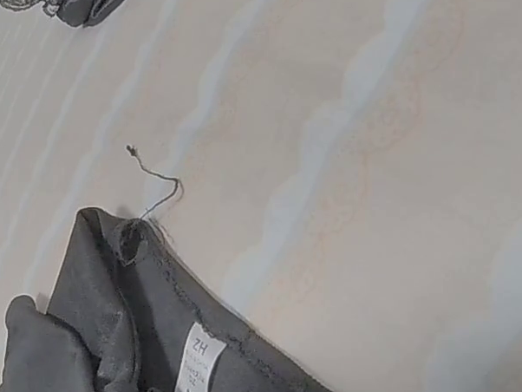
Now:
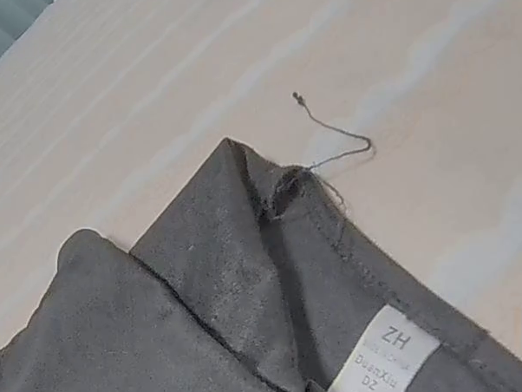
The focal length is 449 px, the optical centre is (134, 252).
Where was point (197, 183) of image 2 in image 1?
[71, 252]
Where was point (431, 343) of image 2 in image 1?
[219, 346]
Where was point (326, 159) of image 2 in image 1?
[154, 204]
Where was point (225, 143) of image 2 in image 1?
[80, 214]
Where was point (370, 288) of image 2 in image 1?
[187, 308]
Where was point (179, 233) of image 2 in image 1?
[71, 291]
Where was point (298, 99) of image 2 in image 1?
[131, 150]
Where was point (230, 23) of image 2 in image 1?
[84, 72]
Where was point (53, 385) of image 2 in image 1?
out of view
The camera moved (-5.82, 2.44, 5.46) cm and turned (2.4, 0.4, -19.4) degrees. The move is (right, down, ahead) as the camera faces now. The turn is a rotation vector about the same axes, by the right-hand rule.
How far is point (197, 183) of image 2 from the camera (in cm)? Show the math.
In image 1: (71, 252)
Lens distortion: small
With the camera's turn undone = (71, 252) rotated by (-2.4, -0.4, 19.4) degrees = (68, 249)
Shift in x = 68 - 197 = -129 px
Pixels from centre = 68 - 134 = -66 px
Depth = (focal length * move right - pixels from centre * move ahead) / shift = (449 * (-5.82) - (-66) * 5.46) / (-129) = (-2613.18 - (-360.36)) / (-129) = -2252.82 / (-129) = 17.5 cm
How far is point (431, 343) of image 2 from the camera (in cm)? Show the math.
In image 1: (219, 346)
Lens distortion: too large to triangulate
Depth ~ 9.9 cm
